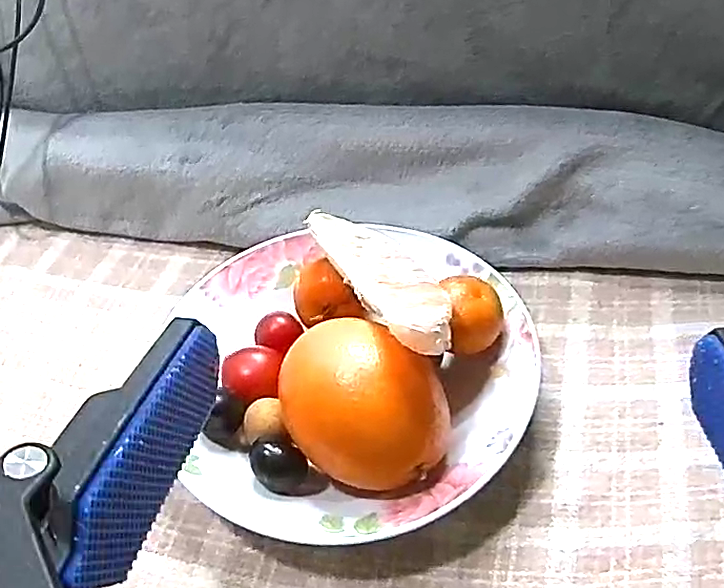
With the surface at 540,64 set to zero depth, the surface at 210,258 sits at 0.072 meters.
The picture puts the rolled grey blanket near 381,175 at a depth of 0.366 meters.
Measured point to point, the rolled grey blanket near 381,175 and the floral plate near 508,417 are 0.164 meters apart.
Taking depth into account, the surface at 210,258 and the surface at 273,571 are 0.207 meters apart.
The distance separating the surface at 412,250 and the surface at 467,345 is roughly 0.076 meters.
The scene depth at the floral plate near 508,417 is 0.265 meters.
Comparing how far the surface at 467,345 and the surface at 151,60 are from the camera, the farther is the surface at 151,60.
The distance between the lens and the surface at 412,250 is 0.343 meters.
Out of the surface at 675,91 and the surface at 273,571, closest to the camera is the surface at 273,571.
